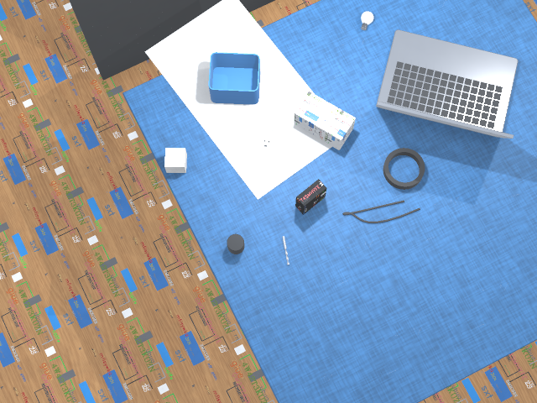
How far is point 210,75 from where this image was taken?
2.358 metres

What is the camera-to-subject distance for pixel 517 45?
2469 millimetres

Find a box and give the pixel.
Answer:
(310, 196)

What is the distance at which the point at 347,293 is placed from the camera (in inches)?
90.59

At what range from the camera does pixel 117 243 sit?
300.7 centimetres

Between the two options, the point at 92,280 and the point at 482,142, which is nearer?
the point at 482,142

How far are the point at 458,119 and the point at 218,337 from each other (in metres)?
0.998

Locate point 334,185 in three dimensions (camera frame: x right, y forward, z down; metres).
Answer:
(0.157, 2.372, -0.039)

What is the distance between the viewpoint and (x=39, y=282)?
297.4cm

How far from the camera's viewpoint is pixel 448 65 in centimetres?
244.2

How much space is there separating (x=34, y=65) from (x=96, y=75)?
20.2cm

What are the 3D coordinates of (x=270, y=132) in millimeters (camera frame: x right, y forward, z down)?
(5, 2398, -167)

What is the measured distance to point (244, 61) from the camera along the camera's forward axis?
2.413 m

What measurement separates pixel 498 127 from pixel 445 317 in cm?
48.3

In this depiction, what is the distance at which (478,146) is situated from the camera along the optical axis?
2397mm

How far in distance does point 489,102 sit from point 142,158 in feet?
3.759

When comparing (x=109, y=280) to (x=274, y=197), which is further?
(x=109, y=280)
